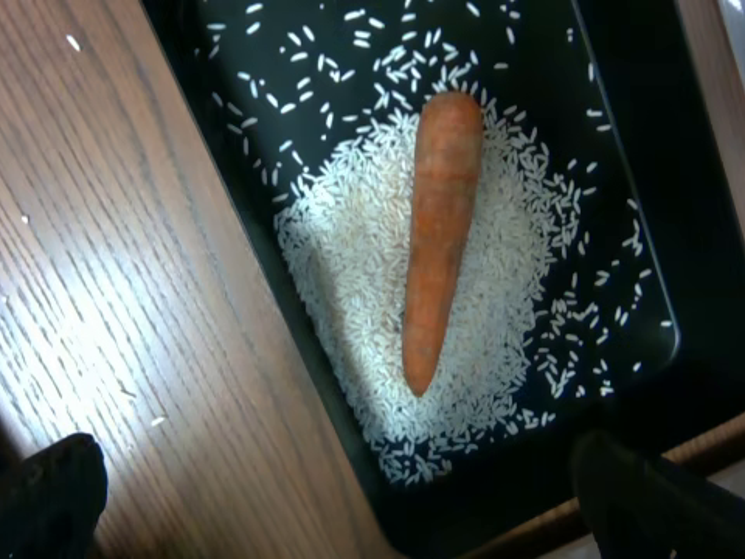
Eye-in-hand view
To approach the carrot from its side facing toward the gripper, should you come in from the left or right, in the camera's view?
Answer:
Left.
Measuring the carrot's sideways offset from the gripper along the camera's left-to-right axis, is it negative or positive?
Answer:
Positive.
